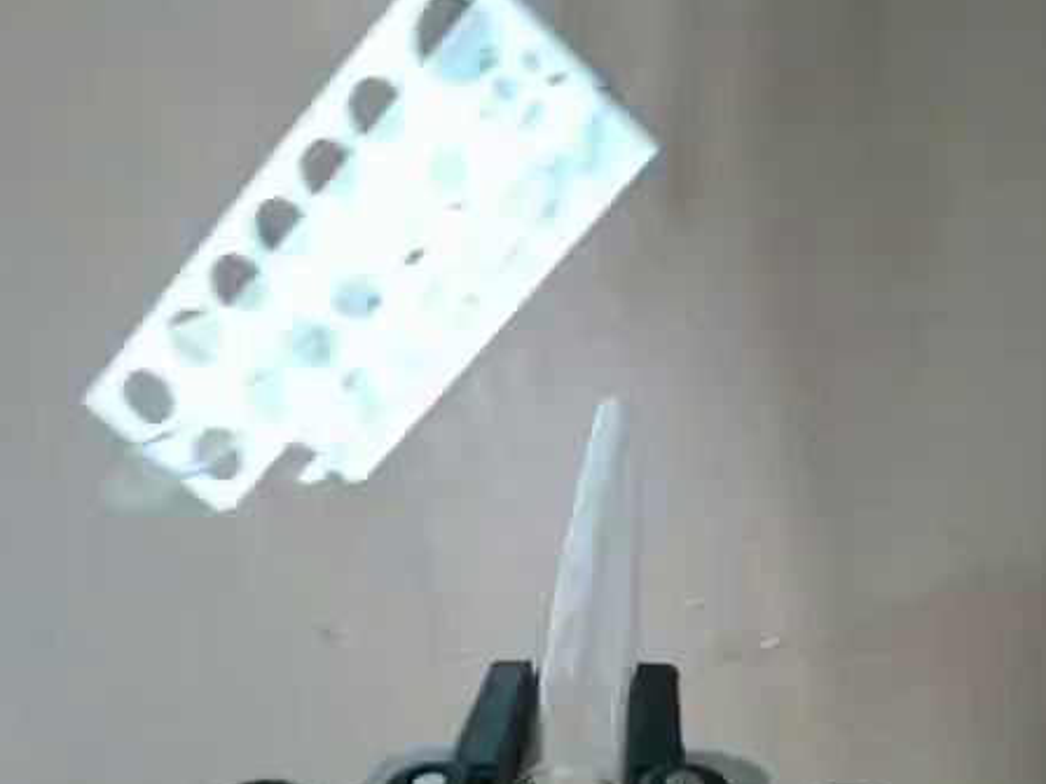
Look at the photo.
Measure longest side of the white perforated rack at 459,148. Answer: 223mm
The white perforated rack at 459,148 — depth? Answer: 323mm
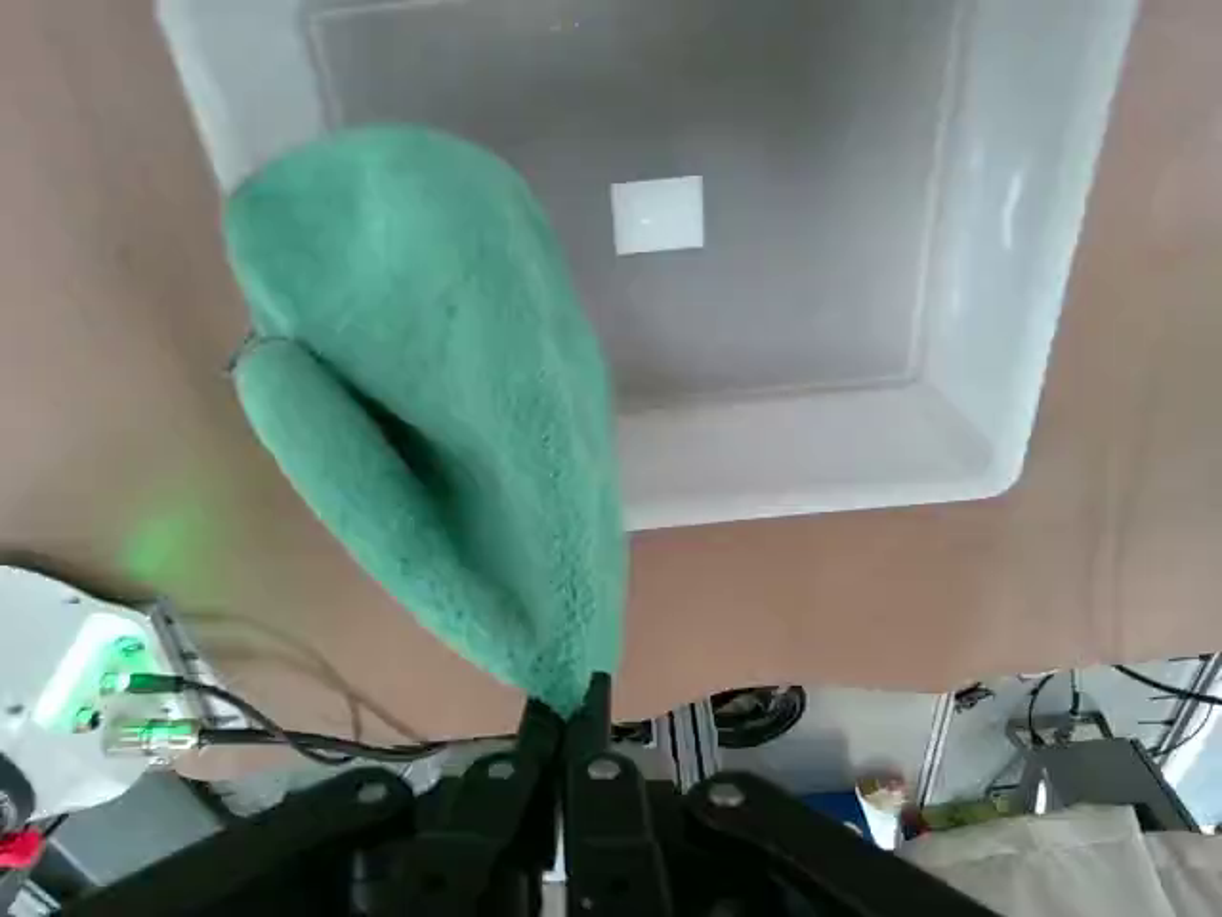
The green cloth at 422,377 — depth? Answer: 173mm
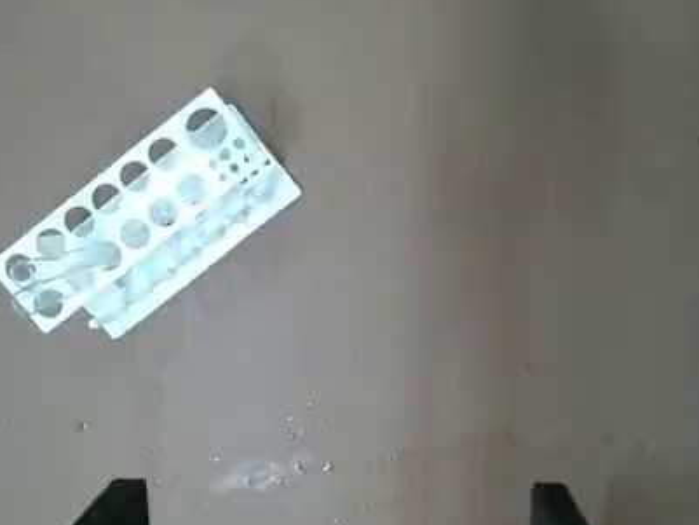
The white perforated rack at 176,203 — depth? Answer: 516mm
